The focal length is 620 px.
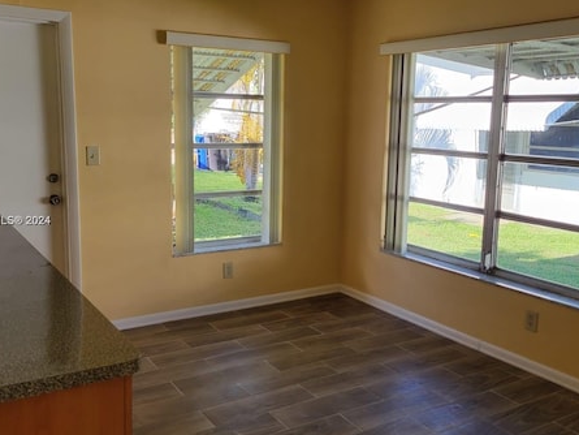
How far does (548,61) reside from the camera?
11.4 feet

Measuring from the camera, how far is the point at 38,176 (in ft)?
12.7

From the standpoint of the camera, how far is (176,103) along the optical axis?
14.0ft

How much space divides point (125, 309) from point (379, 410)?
1973mm

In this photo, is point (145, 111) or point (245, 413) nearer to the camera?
point (245, 413)

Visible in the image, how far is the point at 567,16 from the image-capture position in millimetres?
3252

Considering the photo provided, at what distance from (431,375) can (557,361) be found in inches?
27.6

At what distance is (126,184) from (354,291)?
2023mm

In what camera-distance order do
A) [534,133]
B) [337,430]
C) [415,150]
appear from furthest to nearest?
1. [415,150]
2. [534,133]
3. [337,430]

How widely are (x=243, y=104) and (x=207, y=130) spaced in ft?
1.17

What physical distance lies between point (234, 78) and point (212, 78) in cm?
19

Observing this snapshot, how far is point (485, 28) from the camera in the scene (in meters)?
3.72

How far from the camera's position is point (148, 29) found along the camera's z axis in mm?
4036

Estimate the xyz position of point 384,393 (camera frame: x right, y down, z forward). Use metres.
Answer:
(0.50, 0.94, 3.27)

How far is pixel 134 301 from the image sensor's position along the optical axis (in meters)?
4.26

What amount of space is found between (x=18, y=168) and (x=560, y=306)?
3.25 metres

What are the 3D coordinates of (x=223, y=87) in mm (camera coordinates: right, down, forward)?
(-475, -927, 4453)

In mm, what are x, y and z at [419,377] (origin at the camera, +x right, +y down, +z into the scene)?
(738, 905, 3499)

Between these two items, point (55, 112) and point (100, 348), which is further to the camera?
point (55, 112)

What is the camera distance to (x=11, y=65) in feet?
12.1

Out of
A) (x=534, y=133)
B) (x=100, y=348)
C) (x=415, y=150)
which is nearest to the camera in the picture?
(x=100, y=348)

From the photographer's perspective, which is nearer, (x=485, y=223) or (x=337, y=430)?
(x=337, y=430)

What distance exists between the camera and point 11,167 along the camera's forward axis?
376 centimetres
